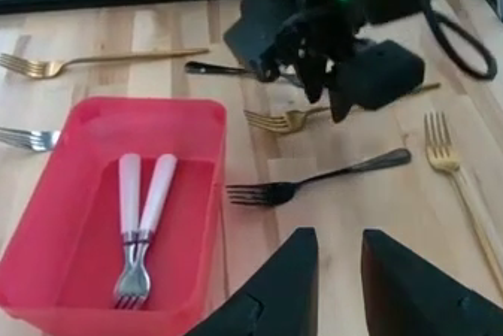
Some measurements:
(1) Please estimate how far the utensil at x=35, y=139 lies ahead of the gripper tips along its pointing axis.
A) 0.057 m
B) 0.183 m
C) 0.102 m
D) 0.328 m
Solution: D) 0.328 m
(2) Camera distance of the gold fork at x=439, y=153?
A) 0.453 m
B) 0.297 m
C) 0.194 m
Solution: A) 0.453 m
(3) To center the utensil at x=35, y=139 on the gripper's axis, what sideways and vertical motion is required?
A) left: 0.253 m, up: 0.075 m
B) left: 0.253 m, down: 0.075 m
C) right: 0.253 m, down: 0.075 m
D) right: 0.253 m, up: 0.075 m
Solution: B) left: 0.253 m, down: 0.075 m
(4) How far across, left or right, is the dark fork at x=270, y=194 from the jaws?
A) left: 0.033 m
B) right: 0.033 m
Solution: A) left: 0.033 m
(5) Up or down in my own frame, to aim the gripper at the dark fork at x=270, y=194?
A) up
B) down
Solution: B) down
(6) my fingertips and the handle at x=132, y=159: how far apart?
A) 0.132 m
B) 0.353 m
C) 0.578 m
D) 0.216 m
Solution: B) 0.353 m
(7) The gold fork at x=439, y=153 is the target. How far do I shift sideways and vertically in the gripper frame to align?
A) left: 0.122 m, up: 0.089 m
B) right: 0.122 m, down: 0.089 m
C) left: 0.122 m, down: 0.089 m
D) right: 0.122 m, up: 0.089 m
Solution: B) right: 0.122 m, down: 0.089 m
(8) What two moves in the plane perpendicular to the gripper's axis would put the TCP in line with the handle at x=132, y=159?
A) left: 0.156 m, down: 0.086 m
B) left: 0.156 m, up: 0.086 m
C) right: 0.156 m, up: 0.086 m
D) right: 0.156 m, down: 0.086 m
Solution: A) left: 0.156 m, down: 0.086 m
